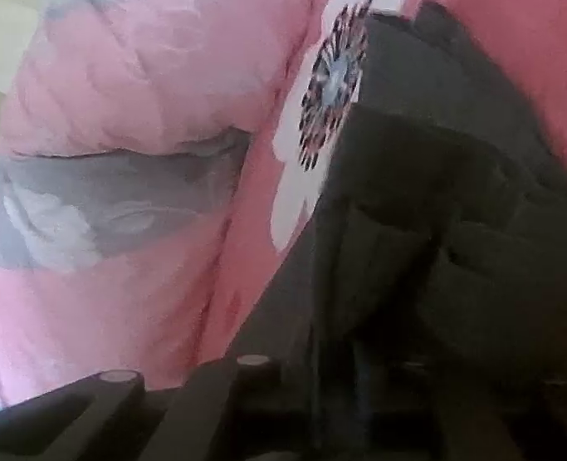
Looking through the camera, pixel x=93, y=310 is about 63.8 cm away.
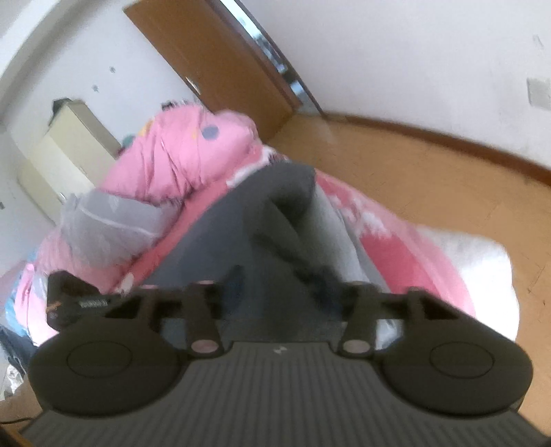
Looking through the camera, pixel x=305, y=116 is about 244.2 cm away.
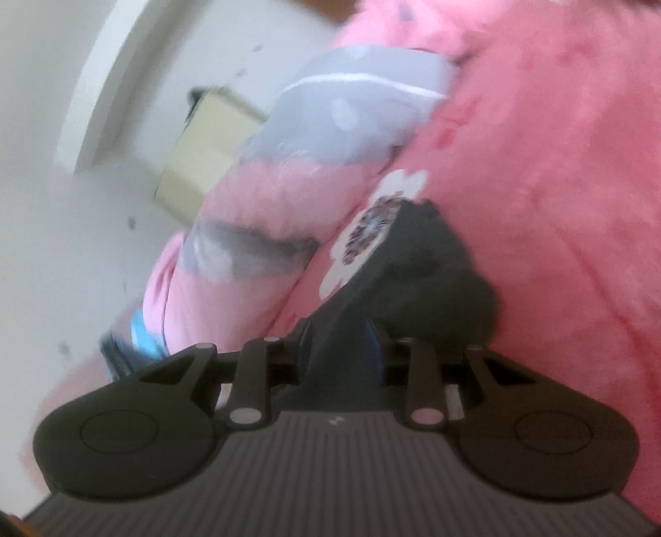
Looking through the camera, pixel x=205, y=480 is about 3.6 cm away.
